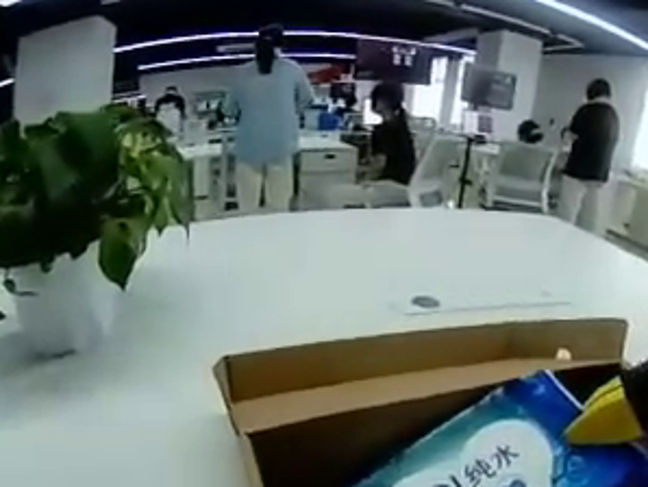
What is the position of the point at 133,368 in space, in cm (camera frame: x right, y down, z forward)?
(-21.8, 12.1, 47.2)

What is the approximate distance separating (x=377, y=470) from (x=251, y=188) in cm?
275.2

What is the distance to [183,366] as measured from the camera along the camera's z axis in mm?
470

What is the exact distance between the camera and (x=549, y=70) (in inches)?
227.91

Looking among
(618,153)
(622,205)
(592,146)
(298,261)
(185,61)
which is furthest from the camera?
(185,61)

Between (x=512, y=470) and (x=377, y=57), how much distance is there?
3.279 metres

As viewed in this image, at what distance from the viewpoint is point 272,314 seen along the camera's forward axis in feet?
1.925

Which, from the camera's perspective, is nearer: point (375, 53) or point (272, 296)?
point (272, 296)

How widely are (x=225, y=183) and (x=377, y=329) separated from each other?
8.944 ft

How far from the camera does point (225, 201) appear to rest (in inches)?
123.07

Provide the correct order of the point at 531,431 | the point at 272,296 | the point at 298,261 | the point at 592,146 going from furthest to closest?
the point at 592,146, the point at 298,261, the point at 272,296, the point at 531,431

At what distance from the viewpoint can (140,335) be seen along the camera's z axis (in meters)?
0.546

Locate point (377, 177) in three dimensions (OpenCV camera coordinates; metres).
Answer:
(0.309, -0.415, 2.825)

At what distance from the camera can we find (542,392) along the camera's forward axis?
251 millimetres

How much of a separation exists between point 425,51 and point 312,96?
1026mm

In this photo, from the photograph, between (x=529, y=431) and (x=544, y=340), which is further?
(x=544, y=340)

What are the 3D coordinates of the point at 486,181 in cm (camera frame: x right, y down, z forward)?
(118.4, -51.5, 334.0)

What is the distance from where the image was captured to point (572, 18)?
439.1 centimetres

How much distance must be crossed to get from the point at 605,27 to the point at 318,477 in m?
5.527

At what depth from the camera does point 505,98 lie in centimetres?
362.2

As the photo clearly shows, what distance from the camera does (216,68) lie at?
621.4 centimetres

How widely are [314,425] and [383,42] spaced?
10.877 feet

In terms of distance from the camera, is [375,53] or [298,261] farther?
[375,53]
